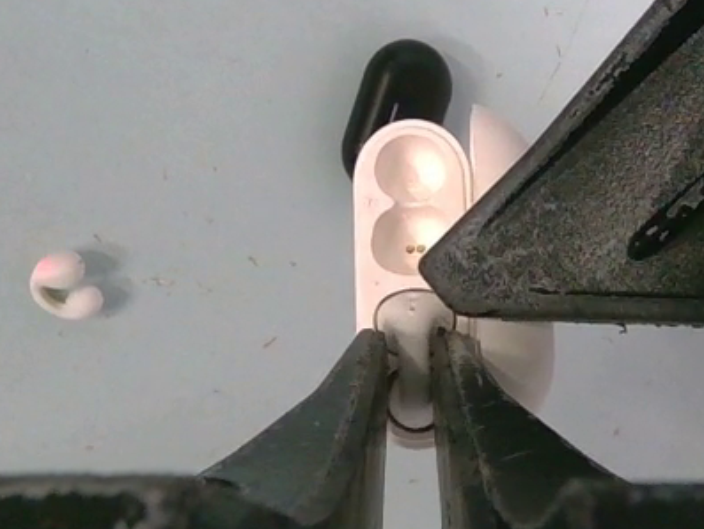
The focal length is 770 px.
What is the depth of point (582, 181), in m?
0.12
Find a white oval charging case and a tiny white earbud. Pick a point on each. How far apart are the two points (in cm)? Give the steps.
White oval charging case: pixel (419, 181), depth ≈ 15.6 cm
Tiny white earbud: pixel (70, 299), depth ≈ 29.4 cm
Offset in the image plane ≈ 13.8 cm
Depth offset = 29.4 − 15.6 = 13.8 cm
Total distance = √(offset in the image plane² + depth offset²) = √(13.8² + 13.8²) = 19.5 cm
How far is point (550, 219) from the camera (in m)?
0.12
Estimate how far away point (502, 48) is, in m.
0.36
